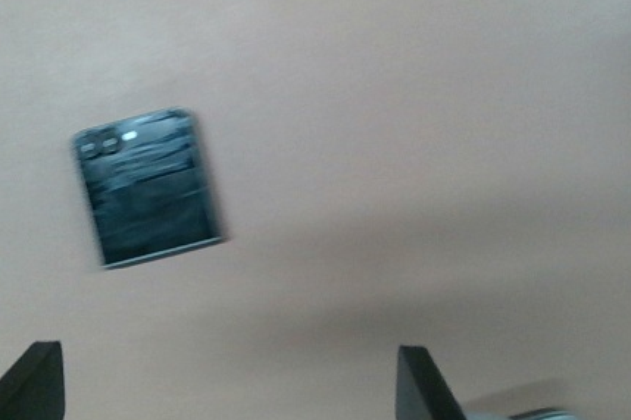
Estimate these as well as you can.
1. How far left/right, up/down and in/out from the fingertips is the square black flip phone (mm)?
left 66 millimetres, up 27 millimetres and forward 189 millimetres
